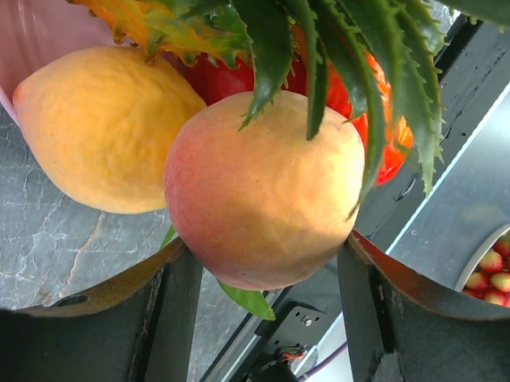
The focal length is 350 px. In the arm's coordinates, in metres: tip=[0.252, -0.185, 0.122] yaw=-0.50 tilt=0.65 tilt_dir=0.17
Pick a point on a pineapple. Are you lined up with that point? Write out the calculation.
Pineapple: at (350, 18)
Going straight down, the gripper lands at: (184, 147)
Gap right in the picture ≈ 0.000 m
Gap up in the picture ≈ 0.083 m
Picture right, in the arm's axes = (cos(yaw), sin(yaw)) = (cos(-0.50), sin(-0.50)) = (0.878, -0.479)
Picture up, in the arm's axes = (-sin(yaw), cos(yaw)) = (0.479, 0.878)
Move = gap right * picture right + gap up * picture up = 0.000 * (0.878, -0.479) + 0.083 * (0.479, 0.878) = (0.040, 0.073) m
Goal = tip + move = (0.252, -0.185) + (0.040, 0.073) = (0.292, -0.112) m
Distance to move = sqrt(0.040^2 + 0.073^2) = 0.083 m
Lined up (within 0.02 m)? 0.083 >= 0.02, so no
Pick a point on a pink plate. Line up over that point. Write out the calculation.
Pink plate: at (31, 27)
Going straight down, the gripper lands at: (184, 147)
Gap right in the picture ≈ -0.068 m
Gap up in the picture ≈ 0.078 m
Picture right, in the arm's axes = (cos(yaw), sin(yaw)) = (cos(-0.50), sin(-0.50)) = (0.878, -0.479)
Picture up, in the arm's axes = (-sin(yaw), cos(yaw)) = (0.479, 0.878)
Move = gap right * picture right + gap up * picture up = -0.068 * (0.878, -0.479) + 0.078 * (0.479, 0.878) = (-0.022, 0.101) m
Goal = tip + move = (0.252, -0.185) + (-0.022, 0.101) = (0.230, -0.084) m
Distance to move = sqrt((-0.022)^2 + 0.101^2) = 0.103 m
Lined up already (within 0.02 m)? 0.103 >= 0.02, so no
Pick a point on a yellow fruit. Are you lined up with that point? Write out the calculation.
Yellow fruit: at (101, 113)
Going straight down, the gripper lands at: (184, 147)
Gap right in the picture ≈ -0.052 m
Gap up in the picture ≈ 0.050 m
Picture right, in the arm's axes = (cos(yaw), sin(yaw)) = (cos(-0.50), sin(-0.50)) = (0.878, -0.479)
Picture up, in the arm's axes = (-sin(yaw), cos(yaw)) = (0.479, 0.878)
Move = gap right * picture right + gap up * picture up = -0.052 * (0.878, -0.479) + 0.050 * (0.479, 0.878) = (-0.022, 0.069) m
Goal = tip + move = (0.252, -0.185) + (-0.022, 0.069) = (0.230, -0.116) m
Distance to move = sqrt((-0.022)^2 + 0.069^2) = 0.072 m
Lined up (within 0.02 m)? 0.072 >= 0.02, so no
